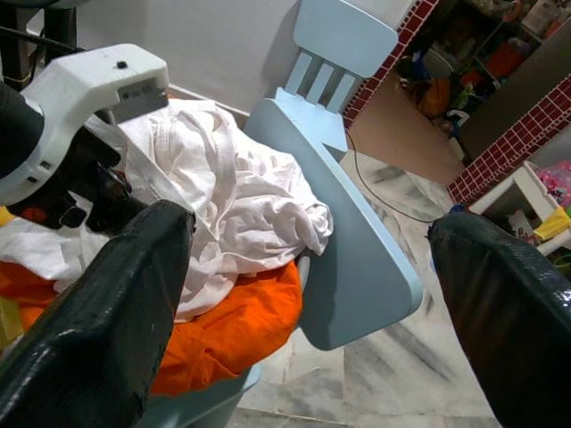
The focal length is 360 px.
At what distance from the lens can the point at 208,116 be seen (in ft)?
1.231

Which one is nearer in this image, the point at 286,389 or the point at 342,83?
the point at 286,389

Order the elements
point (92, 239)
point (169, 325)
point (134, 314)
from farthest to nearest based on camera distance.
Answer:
1. point (92, 239)
2. point (169, 325)
3. point (134, 314)

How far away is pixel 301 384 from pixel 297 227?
0.686 meters

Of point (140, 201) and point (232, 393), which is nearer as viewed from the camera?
point (140, 201)

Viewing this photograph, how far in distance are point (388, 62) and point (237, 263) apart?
120.7 cm

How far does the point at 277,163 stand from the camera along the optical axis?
45.2 cm

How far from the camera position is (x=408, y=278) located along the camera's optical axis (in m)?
0.395

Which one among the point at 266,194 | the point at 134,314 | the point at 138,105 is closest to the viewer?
the point at 134,314

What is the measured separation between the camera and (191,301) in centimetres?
33.6

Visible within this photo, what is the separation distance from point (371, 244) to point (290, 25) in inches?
42.44

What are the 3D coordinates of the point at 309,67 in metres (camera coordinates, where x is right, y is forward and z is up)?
(0.085, 1.309, 0.524)

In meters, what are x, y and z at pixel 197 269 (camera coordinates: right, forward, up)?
(-0.081, 0.332, -0.053)

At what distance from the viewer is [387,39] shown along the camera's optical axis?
1239 millimetres

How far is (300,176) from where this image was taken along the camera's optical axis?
1.530 ft

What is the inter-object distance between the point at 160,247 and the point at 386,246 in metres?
0.370

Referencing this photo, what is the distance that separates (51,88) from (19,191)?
58 mm

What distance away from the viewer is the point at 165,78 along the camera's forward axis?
0.223 meters

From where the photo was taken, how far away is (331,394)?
955mm

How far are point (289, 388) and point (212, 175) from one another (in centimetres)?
76.2

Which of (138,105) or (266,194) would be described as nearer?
(138,105)

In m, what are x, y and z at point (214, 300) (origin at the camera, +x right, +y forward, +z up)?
(-0.070, 0.355, -0.086)

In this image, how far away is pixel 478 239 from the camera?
7.8cm
